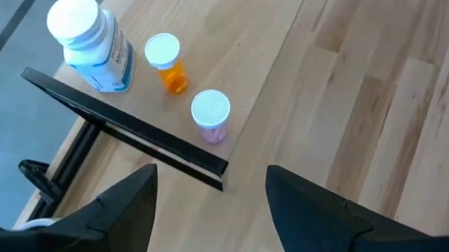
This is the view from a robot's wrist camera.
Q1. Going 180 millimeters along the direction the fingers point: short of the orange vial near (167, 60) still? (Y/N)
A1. N

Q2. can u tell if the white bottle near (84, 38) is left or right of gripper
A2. Measured against the claw, the white bottle near (84, 38) lies left.

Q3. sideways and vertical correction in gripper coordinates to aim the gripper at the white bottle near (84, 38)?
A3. The in-plane displacement from the gripper axis to the white bottle near (84, 38) amounts to 3 inches left and 2 inches up.

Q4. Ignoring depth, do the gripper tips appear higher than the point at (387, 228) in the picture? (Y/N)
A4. Y.

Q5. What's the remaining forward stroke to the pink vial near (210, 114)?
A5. The remaining forward travel before the fingers are even with the pink vial near (210, 114) is 3 inches.

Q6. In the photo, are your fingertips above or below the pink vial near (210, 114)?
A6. In the photo, the fingertips are below the pink vial near (210, 114).

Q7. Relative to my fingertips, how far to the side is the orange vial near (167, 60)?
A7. The left-right offset of the orange vial near (167, 60) with respect to the end effector is 1 inch left.

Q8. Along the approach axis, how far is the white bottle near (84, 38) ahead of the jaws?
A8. Only counting the approach direction, the white bottle near (84, 38) is forward of the fingertip plane by 4 inches.

